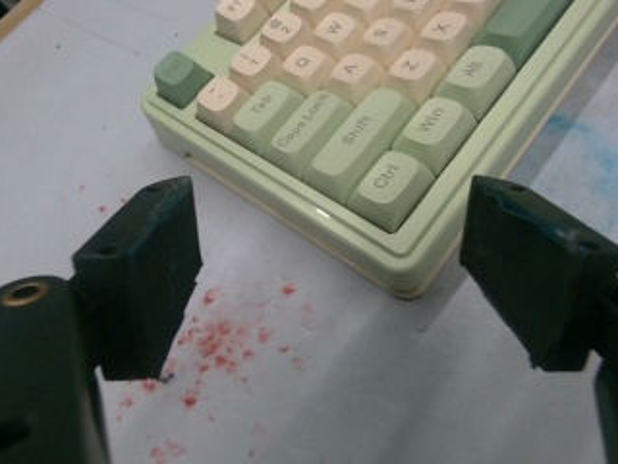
Operator: How much more remote from the camera is point (562, 105) than point (611, 381)?
Robot: Roughly 7.9 centimeters
Operator: Which is nearest the camera out of point (84, 93) and point (576, 316)?
Robot: Point (576, 316)
Operator: Point (315, 78) is it farther from camera than point (350, 217)?
Robot: Yes
Operator: What is the Euclidean distance between point (315, 78) and point (84, 93)?
Robot: Roughly 17.5 centimeters
Operator: Say the depth of point (443, 161).
Robot: Roughly 12.8 centimeters
Operator: I'd like to know the distance between point (576, 316) and point (350, 217).
Robot: Roughly 6.7 centimeters
Operator: Between point (443, 161) and point (562, 105), what's the distance?
Robot: Roughly 5.9 centimeters
